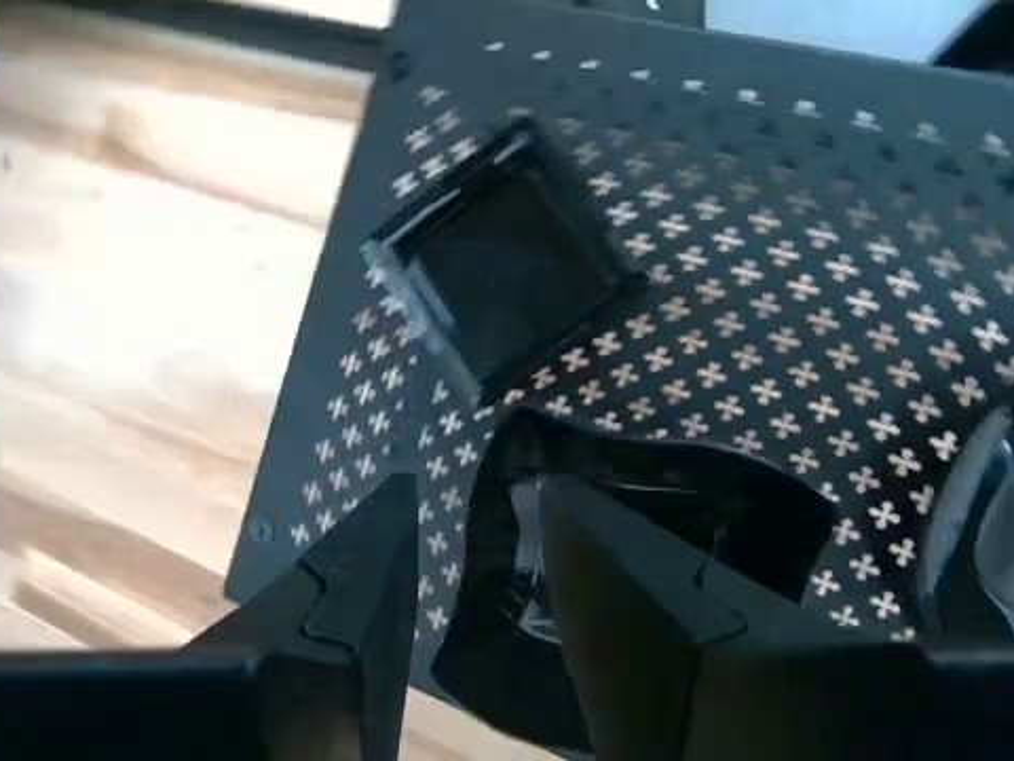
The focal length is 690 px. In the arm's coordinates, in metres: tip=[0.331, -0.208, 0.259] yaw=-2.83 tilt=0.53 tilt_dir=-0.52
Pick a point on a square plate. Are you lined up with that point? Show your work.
Square plate: at (505, 267)
Spot straight below the gripper: (575, 455)
Gap right in the picture ≈ -0.022 m
Gap up in the picture ≈ 0.054 m
Picture right, in the arm's axes = (cos(yaw), sin(yaw)) = (cos(-2.83), sin(-2.83)) = (-0.952, -0.307)
Picture up, in the arm's axes = (-sin(yaw), cos(yaw)) = (0.307, -0.952)
Move = gap right × picture right + gap up × picture up = -0.022 × (-0.952, -0.307) + 0.054 × (0.307, -0.952) = (0.038, -0.045) m
Target = tip + move = (0.331, -0.208) + (0.038, -0.045) = (0.369, -0.253) m
Length of the move = √(0.038² + (-0.045)²) = 0.059 m
Lined up (within 0.02 m)? 0.059 ≥ 0.02, so no
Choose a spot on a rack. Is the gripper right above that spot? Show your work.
Rack: at (791, 233)
Spot straight below the gripper: (575, 455)
Gap right in the picture ≈ 0.057 m
Gap up in the picture ≈ 0.064 m
Picture right, in the arm's axes = (cos(yaw), sin(yaw)) = (cos(-2.83), sin(-2.83)) = (-0.952, -0.307)
Picture up, in the arm's axes = (-sin(yaw), cos(yaw)) = (0.307, -0.952)
Move = gap right × picture right + gap up × picture up = 0.057 × (-0.952, -0.307) + 0.064 × (0.307, -0.952) = (-0.035, -0.078) m
Target = tip + move = (0.331, -0.208) + (-0.035, -0.078) = (0.296, -0.286) m
Length of the move = √((-0.035)² + (-0.078)²) = 0.085 m
Lined up (within 0.02 m)? 0.085 ≥ 0.02, so no
